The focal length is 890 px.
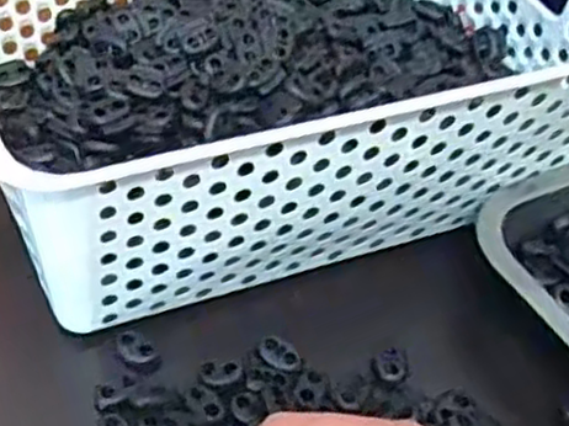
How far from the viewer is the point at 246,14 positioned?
48.4cm

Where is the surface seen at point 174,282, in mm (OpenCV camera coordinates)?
(-49, 31, 394)

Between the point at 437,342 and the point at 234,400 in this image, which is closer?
the point at 234,400

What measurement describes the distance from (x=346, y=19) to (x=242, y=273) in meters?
0.180

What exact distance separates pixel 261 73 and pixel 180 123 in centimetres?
5.2

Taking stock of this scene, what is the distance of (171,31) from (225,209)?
0.131 m

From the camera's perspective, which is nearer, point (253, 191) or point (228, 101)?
point (253, 191)

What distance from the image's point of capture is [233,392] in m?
0.385

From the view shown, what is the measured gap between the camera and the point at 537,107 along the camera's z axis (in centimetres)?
41.0

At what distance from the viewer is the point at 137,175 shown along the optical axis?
1.096 feet

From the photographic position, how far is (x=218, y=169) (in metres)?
0.351

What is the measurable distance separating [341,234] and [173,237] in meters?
0.091

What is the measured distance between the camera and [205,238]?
0.378 metres

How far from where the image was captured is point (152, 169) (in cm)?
33.5

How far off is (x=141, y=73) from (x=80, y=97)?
3.3 cm

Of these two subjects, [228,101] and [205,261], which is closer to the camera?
[205,261]

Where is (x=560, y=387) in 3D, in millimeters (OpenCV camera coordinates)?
(116, 74, 407)

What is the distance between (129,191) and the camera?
1.103 feet

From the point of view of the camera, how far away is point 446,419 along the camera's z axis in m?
0.384

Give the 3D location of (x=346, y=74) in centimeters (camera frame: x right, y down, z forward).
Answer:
(3.2, -7.2, 47.0)

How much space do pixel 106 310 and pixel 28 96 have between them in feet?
0.442
